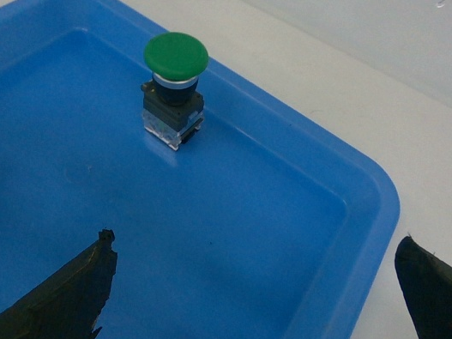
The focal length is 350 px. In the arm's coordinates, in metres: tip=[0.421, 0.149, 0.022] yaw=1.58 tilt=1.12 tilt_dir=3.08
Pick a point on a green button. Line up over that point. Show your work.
Green button: at (176, 54)
Going straight down, the gripper lands at: (208, 328)
Gap right in the image ≈ -0.035 m
Gap up in the image ≈ 0.130 m
Image right, in the arm's axes = (cos(yaw), sin(yaw)) = (cos(1.58), sin(1.58)) = (-0.009, 1.000)
Image up, in the arm's axes = (-sin(yaw), cos(yaw)) = (-1.000, -0.009)
Move = gap right × image right + gap up × image up = -0.035 × (-0.009, 1.000) + 0.130 × (-1.000, -0.009) = (-0.130, -0.036) m
New position = tip + move = (0.421, 0.149) + (-0.130, -0.036) = (0.291, 0.113) m
Distance to move = √((-0.130)² + (-0.036)²) = 0.135 m
Lined up to begin with (within 0.02 m)? 0.135 ≥ 0.02, so no
